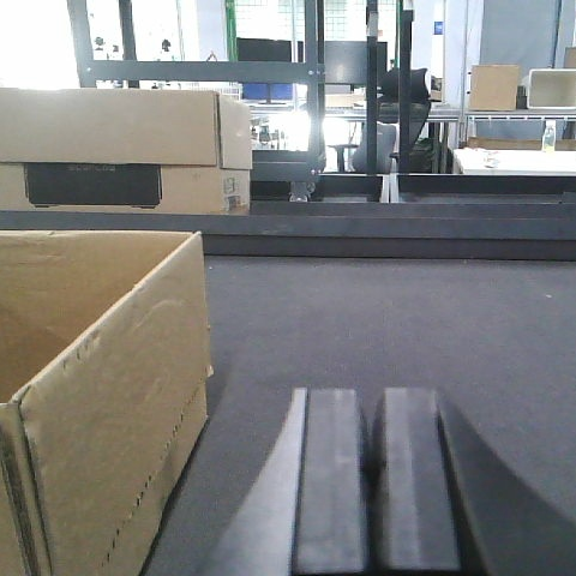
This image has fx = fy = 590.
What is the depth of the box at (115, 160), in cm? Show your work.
Actual size: about 22.2 cm
Edges: (115, 211), (116, 89)
Apparent size = sqrt((116 - 115)^2 + (211 - 89)^2) = 122 px
Distance = focal length * actual size / apparent size = 590 * 22.2 / 122 = 107.4 cm
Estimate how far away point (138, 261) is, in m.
0.555
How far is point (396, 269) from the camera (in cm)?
103.2
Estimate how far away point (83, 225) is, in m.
1.055
